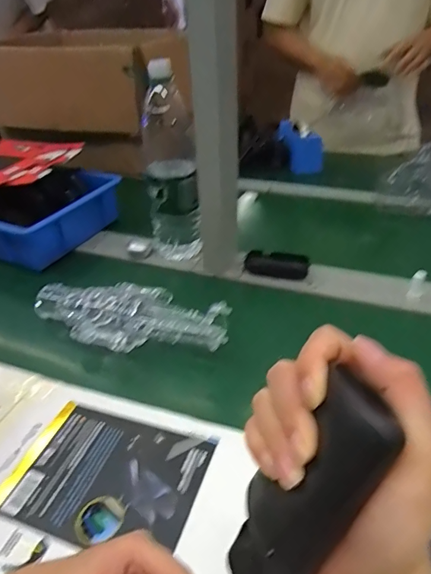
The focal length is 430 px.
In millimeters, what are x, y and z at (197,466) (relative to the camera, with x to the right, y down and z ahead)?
(-19, 187, 453)

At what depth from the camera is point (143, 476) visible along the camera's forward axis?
45.1cm

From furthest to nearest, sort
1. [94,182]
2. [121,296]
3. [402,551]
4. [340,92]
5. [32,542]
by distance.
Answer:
[340,92] → [94,182] → [121,296] → [32,542] → [402,551]

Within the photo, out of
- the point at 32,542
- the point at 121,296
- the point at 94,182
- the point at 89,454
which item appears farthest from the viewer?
the point at 94,182

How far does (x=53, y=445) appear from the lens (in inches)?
19.06

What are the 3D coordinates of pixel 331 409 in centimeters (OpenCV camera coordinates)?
(5.0, 5.3, 18.6)

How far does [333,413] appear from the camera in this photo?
0.185 metres

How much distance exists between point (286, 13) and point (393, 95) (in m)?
0.406

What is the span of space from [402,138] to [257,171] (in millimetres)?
403

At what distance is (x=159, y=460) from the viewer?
1.521 ft

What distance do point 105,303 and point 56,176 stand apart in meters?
0.342

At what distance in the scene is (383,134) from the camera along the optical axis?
1174mm

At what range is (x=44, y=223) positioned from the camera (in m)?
0.755

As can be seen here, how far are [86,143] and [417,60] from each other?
80.5 centimetres

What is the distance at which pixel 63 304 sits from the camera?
63.3 centimetres

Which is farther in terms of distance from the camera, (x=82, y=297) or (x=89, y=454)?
(x=82, y=297)

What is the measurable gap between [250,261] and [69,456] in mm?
428

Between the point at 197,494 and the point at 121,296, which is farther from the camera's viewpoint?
the point at 121,296

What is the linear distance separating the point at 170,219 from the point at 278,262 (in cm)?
20.4

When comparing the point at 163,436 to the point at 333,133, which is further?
the point at 333,133

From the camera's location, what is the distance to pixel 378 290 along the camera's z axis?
0.744m

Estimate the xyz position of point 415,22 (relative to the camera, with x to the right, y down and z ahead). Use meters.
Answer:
(0.539, -0.713, 1.168)

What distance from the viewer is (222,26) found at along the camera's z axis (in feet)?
1.799
